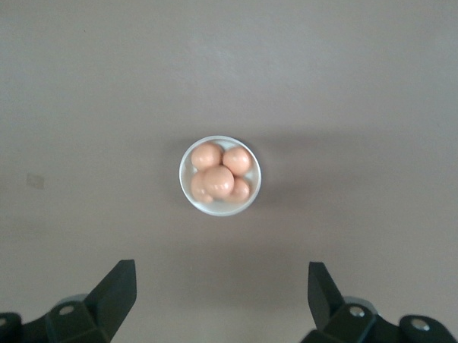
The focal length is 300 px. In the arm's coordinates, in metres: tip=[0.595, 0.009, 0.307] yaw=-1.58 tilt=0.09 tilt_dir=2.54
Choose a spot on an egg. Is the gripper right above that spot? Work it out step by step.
Egg: pixel (206, 156)
Spot straight below the gripper: (244, 169)
Error right in the image ≈ -0.052 m
Error up in the image ≈ 0.019 m
Image right, in the arm's axes = (cos(yaw), sin(yaw)) = (cos(-1.58), sin(-1.58)) = (-0.009, -1.000)
Image up, in the arm's axes = (-sin(yaw), cos(yaw)) = (1.000, -0.009)
Move = error right × image right + error up × image up = -0.052 × (-0.009, -1.000) + 0.019 × (1.000, -0.009) = (0.019, 0.052) m
Goal = tip + move = (0.595, 0.009) + (0.019, 0.052) = (0.614, 0.061) m
Length of the move = √(0.019² + 0.052²) = 0.055 m
Lined up (within 0.02 m)? 0.055 ≥ 0.02, so no
